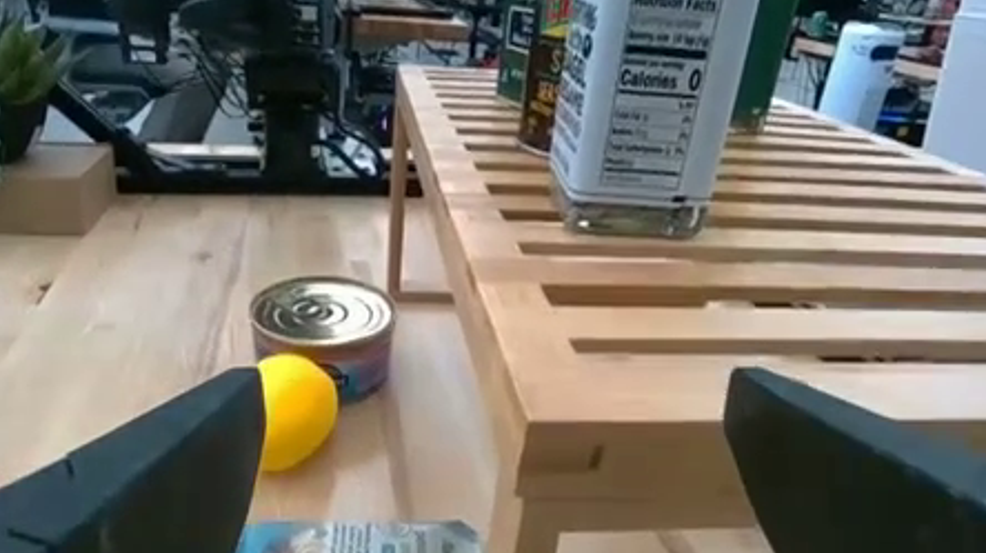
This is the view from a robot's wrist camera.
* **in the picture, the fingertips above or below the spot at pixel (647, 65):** below
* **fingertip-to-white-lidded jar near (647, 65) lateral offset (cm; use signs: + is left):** -5
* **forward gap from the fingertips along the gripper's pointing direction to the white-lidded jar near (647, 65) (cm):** 11
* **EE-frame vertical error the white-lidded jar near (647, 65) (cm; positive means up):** +4
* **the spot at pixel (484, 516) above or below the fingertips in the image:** below
